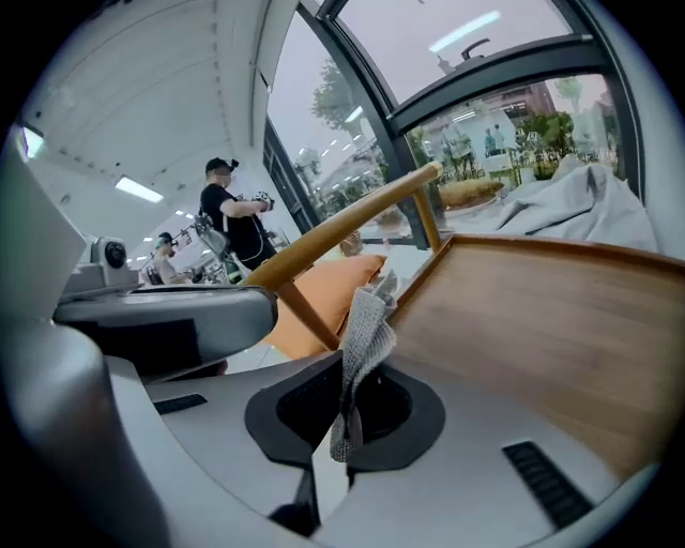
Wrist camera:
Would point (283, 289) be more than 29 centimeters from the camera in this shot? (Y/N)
N
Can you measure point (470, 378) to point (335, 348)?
That's roughly 14.0 centimeters.
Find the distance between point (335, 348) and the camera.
Close to 17.9 centimeters.
